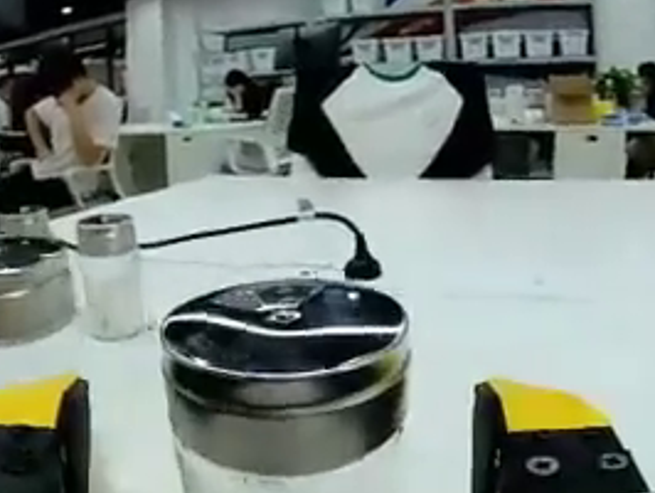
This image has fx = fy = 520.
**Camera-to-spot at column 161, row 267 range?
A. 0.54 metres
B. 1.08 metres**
A. 0.54 metres

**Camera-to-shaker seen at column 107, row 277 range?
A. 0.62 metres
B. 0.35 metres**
B. 0.35 metres

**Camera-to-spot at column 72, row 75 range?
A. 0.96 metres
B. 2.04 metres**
B. 2.04 metres

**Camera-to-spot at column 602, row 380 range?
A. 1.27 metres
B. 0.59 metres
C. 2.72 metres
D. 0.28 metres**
D. 0.28 metres

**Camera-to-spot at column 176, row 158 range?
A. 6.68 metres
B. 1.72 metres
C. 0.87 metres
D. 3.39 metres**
D. 3.39 metres

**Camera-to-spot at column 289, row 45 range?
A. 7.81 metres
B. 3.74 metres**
B. 3.74 metres

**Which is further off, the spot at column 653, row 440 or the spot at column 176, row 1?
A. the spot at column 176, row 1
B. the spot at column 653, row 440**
A. the spot at column 176, row 1

